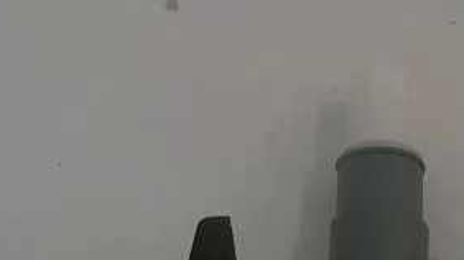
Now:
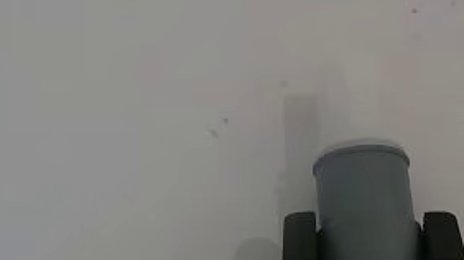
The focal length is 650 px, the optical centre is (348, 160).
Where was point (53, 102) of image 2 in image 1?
[125, 112]
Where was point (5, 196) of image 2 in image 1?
[84, 196]
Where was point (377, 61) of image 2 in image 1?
[418, 70]
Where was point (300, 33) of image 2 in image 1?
[346, 46]
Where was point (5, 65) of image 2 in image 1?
[82, 79]
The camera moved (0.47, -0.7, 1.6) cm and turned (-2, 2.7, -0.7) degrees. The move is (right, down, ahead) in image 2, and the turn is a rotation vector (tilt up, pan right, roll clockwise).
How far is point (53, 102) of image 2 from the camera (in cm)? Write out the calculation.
In image 1: (125, 112)
Lens distortion: small
Corrected for the turn = (125, 112) rotated by (2, -2.7, 0.7) degrees = (90, 85)
Shift in x = 90 − 53 = 37 px
Pixels from centre = 90 − 348 = -258 px
Depth = (focal length × move right − pixels from centre × move ahead) ÷ shift = (650 × 0.47 − (-258) × 1.6) ÷ 37 = (305.5 − (-412.8)) ÷ 37 = 718.3 ÷ 37 = 19.4 cm
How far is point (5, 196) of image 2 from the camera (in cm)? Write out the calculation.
In image 1: (84, 196)
Lens distortion: small
Corrected for the turn = (84, 196) rotated by (2, -2.7, 0.7) degrees = (48, 170)
Shift in x = 48 − 5 = 43 px
Pixels from centre = 48 − 348 = -300 px
Depth = (focal length × move right − pixels from centre × move ahead) ÷ shift = (650 × 0.47 − (-300) × 1.6) ÷ 43 = (305.5 − (-480)) ÷ 43 = 785.5 ÷ 43 = 18.3 cm
